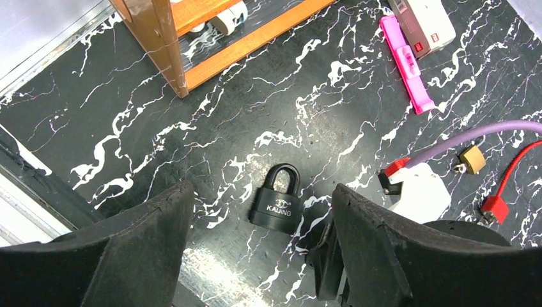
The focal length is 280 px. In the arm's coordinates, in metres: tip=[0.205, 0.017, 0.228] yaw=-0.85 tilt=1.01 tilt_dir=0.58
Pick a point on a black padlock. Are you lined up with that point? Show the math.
Black padlock: at (275, 213)
Where the gripper would land, going straight down: (226, 189)
Gap right in the image ≈ 0.059 m
Gap up in the image ≈ -0.030 m
Image right, in the arm's axes = (cos(yaw), sin(yaw)) = (cos(-0.85), sin(-0.85)) = (0.660, -0.751)
Image up, in the arm's axes = (-sin(yaw), cos(yaw)) = (0.751, 0.660)
Move = gap right × image right + gap up × image up = 0.059 × (0.660, -0.751) + (-0.030) × (0.751, 0.660) = (0.016, -0.064) m
Goal = tip + move = (0.205, 0.017) + (0.016, -0.064) = (0.221, -0.047) m
Length of the move = √(0.016² + (-0.064)²) = 0.066 m
Lined up (within 0.02 m)? 0.066 ≥ 0.02, so no
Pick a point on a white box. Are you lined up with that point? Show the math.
White box: at (420, 14)
Where the gripper would land, going straight down: (226, 189)
Gap right in the image ≈ 0.277 m
Gap up in the image ≈ 0.257 m
Image right, in the arm's axes = (cos(yaw), sin(yaw)) = (cos(-0.85), sin(-0.85)) = (0.660, -0.751)
Image up, in the arm's axes = (-sin(yaw), cos(yaw)) = (0.751, 0.660)
Move = gap right × image right + gap up × image up = 0.277 × (0.660, -0.751) + 0.257 × (0.751, 0.660) = (0.376, -0.038) m
Goal = tip + move = (0.205, 0.017) + (0.376, -0.038) = (0.581, -0.021) m
Length of the move = √(0.376² + (-0.038)²) = 0.378 m
Lined up (within 0.02 m)? 0.378 ≥ 0.02, so no
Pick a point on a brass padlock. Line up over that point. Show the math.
Brass padlock: at (471, 157)
Where the gripper would land, going straight down: (226, 189)
Gap right in the image ≈ 0.381 m
Gap up in the image ≈ 0.050 m
Image right, in the arm's axes = (cos(yaw), sin(yaw)) = (cos(-0.85), sin(-0.85)) = (0.660, -0.751)
Image up, in the arm's axes = (-sin(yaw), cos(yaw)) = (0.751, 0.660)
Move = gap right × image right + gap up × image up = 0.381 × (0.660, -0.751) + 0.050 × (0.751, 0.660) = (0.289, -0.253) m
Goal = tip + move = (0.205, 0.017) + (0.289, -0.253) = (0.494, -0.236) m
Length of the move = √(0.289² + (-0.253)²) = 0.384 m
Already lined up (within 0.02 m)? 0.384 ≥ 0.02, so no
